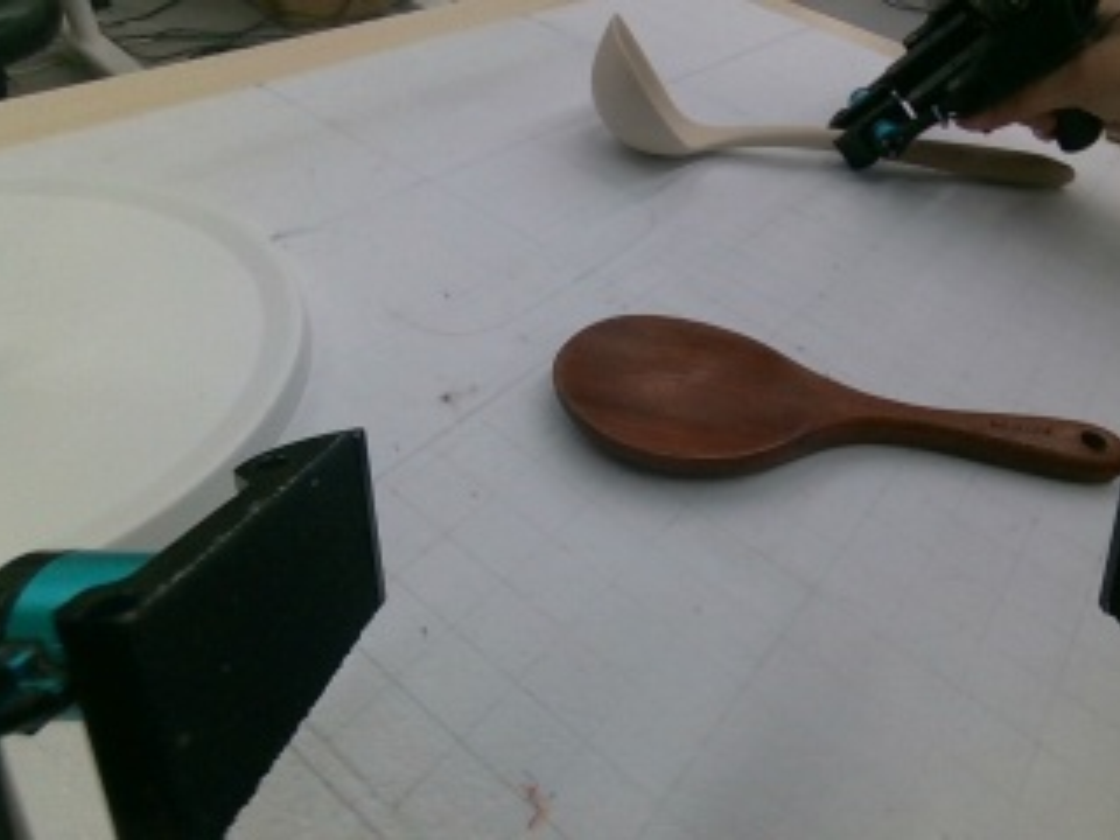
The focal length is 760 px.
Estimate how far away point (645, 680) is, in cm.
20.3
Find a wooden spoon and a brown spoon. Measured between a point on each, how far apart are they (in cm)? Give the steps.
Wooden spoon: at (645, 120), depth ≈ 39.2 cm
Brown spoon: at (687, 397), depth ≈ 27.1 cm
Gap in the image plane ≈ 14.8 cm
Depth gap = 39.2 - 27.1 = 12.1 cm
Total distance = √(gap in the image plane² + depth gap²) = √(14.8² + 12.1²) = 19.1 cm
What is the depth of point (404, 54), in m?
0.454
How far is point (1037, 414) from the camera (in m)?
0.307
